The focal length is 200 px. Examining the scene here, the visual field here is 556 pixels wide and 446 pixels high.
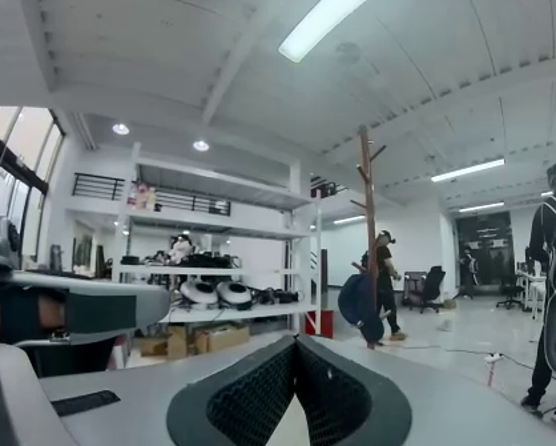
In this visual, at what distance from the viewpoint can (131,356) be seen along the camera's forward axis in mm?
1399

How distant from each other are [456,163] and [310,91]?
9.668 ft

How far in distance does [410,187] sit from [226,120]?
3.871 metres

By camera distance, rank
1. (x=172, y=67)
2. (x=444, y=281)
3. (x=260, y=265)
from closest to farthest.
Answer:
1. (x=172, y=67)
2. (x=444, y=281)
3. (x=260, y=265)

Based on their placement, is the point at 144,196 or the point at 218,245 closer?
the point at 144,196

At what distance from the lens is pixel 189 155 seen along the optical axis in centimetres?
329.7

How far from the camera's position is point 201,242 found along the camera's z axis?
23.141 feet

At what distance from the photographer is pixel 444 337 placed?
2.031m

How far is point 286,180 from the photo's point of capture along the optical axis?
13.820ft

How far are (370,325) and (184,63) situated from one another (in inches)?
96.52

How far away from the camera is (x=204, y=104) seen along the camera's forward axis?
7.088 feet

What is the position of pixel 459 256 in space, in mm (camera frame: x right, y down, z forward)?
(5312, 890, 4551)

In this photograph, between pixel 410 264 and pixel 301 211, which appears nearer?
pixel 301 211

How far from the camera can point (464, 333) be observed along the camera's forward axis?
1.980 m

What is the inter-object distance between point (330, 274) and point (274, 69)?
16.657 ft

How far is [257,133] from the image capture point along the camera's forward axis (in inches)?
104.51

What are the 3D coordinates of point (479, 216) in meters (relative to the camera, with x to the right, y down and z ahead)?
(5.746, -0.312, 4.223)

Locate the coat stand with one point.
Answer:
(370,223)
